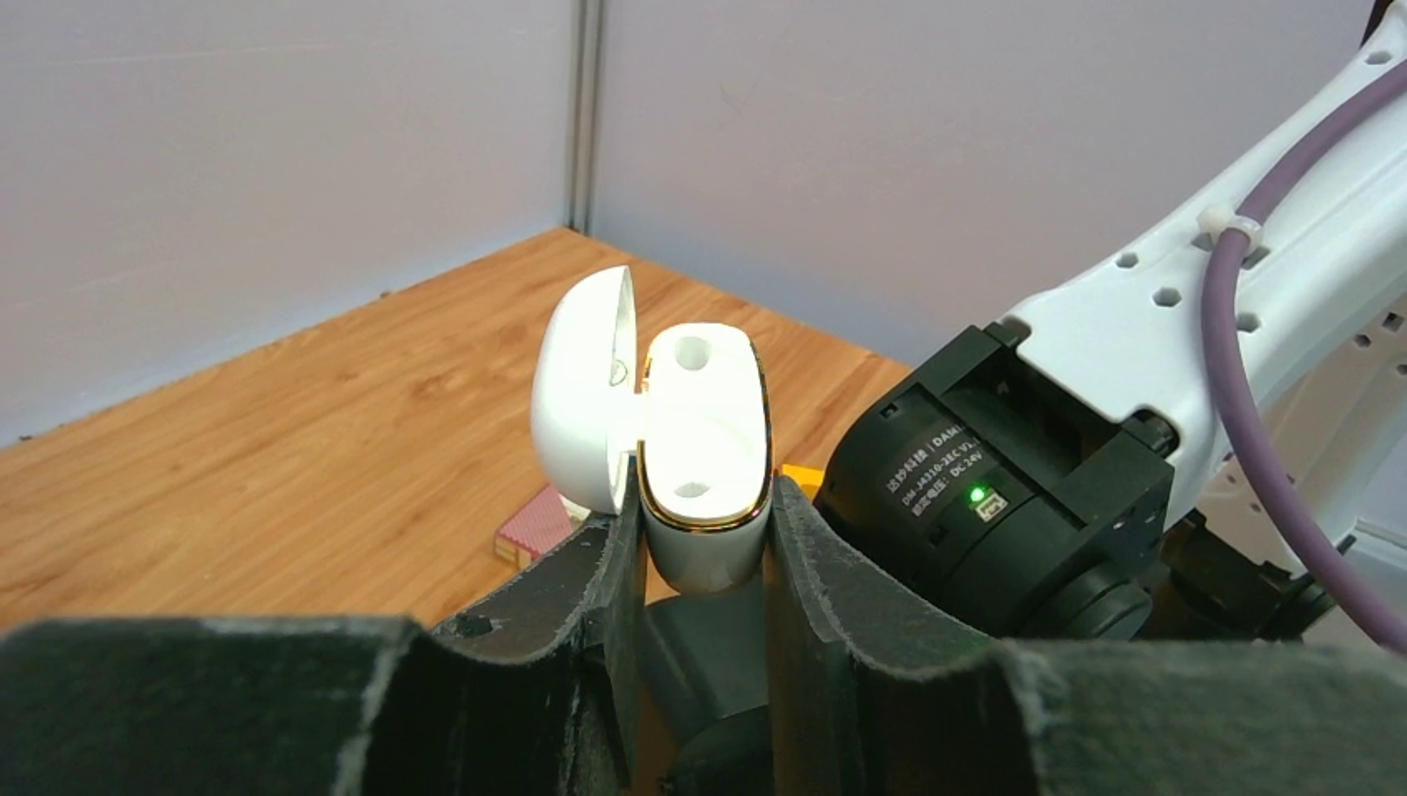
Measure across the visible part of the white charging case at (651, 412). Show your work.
Real size ≈ 4.7 cm
Opposite edges: (548, 326), (768, 510)
Size in pixels = √((768 - 548)² + (510 - 326)²) = 287 px
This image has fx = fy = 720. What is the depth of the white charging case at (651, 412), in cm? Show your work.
Distance = focal length × real size / size in pixels = 720 × 4.7 / 287 = 11.8 cm
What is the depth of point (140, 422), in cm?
54.2
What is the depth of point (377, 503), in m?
0.513
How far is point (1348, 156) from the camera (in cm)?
19.1
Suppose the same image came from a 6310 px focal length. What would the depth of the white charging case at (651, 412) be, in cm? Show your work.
Distance = focal length × real size / size in pixels = 6310 × 4.7 / 287 = 103.3 cm
